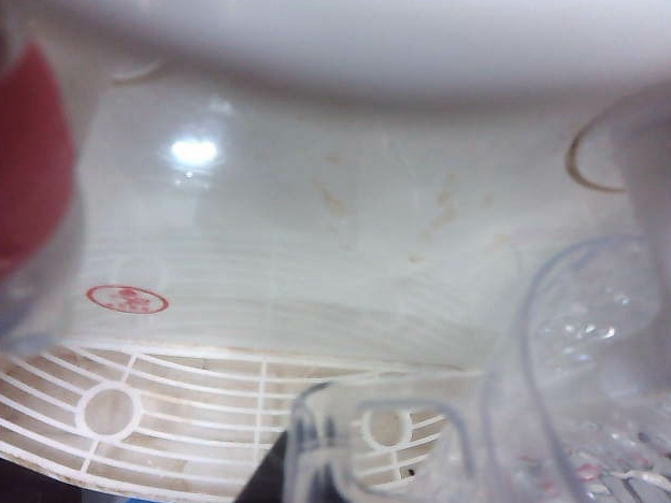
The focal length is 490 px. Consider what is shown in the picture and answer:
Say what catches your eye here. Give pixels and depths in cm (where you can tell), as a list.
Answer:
- mug (585, 391)
- slotted tray (125, 402): 20.4 cm

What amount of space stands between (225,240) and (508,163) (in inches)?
2.92

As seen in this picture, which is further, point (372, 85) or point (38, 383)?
point (38, 383)

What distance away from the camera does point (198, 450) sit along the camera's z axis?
20.3 centimetres

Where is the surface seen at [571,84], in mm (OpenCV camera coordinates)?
(40, -28, 81)

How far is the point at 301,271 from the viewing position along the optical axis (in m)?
0.15

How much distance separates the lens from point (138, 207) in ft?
0.39

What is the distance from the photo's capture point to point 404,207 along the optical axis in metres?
0.12

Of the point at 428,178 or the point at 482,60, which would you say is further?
the point at 428,178

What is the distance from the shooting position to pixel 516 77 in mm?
80

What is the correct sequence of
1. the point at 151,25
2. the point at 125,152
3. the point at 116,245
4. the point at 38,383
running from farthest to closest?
the point at 38,383 → the point at 116,245 → the point at 125,152 → the point at 151,25

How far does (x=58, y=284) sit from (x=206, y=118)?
0.333 feet

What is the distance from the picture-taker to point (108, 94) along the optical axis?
86 millimetres

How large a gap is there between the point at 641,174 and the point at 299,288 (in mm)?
100

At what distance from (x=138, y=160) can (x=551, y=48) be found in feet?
0.26

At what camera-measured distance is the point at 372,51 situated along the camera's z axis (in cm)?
7.7

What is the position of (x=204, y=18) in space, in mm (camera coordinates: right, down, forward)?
(-19, -34, 73)

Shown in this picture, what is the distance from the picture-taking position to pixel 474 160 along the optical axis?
99 millimetres
